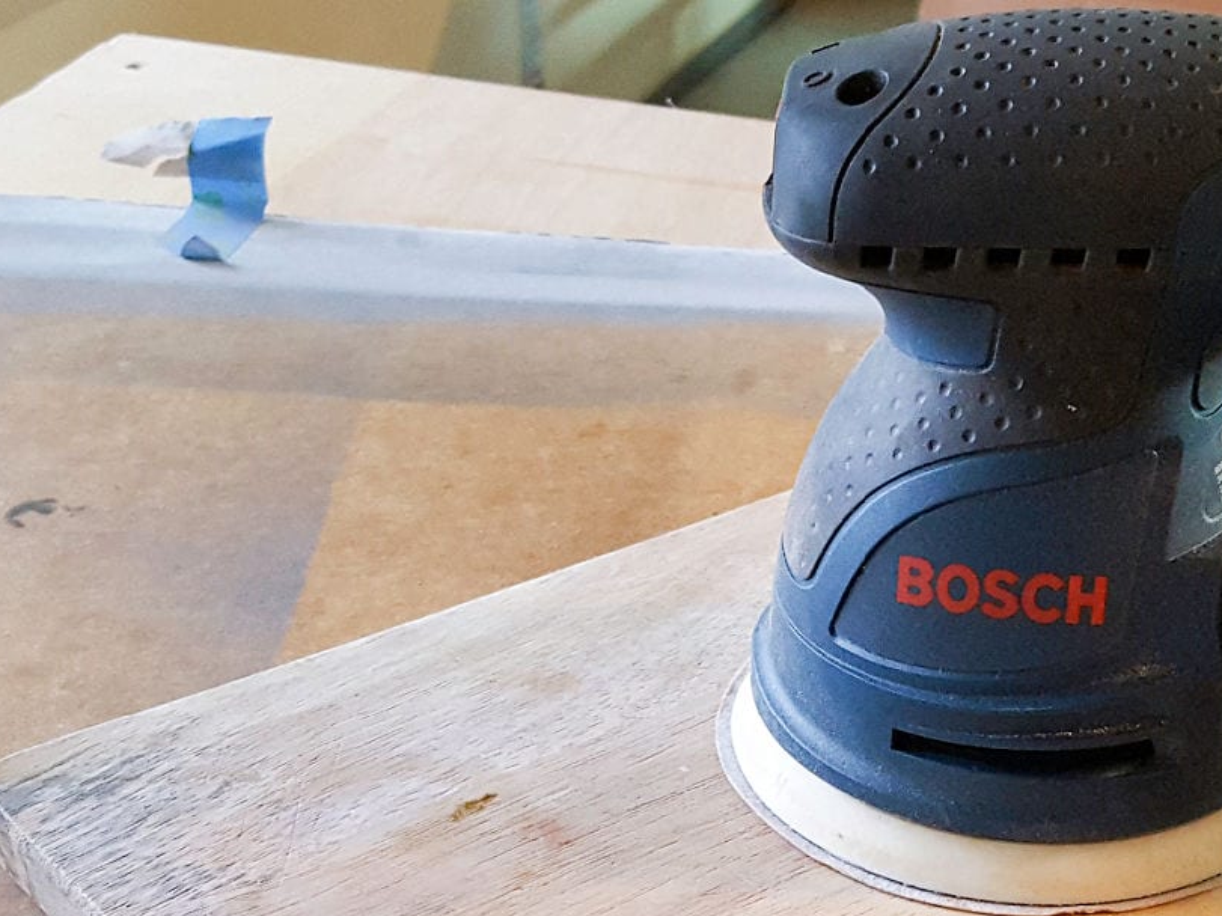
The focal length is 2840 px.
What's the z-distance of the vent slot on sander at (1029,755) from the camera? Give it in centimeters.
Approx. 59 centimeters

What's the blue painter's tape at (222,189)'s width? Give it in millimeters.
Approx. 27 millimeters

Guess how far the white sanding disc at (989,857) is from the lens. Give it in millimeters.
Approx. 603 millimeters

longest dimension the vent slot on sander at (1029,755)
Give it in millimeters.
Approx. 55 millimeters

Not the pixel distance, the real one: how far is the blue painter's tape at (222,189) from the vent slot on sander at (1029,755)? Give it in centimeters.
Approx. 44 centimeters

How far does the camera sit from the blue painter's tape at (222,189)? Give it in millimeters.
Approx. 914 millimeters

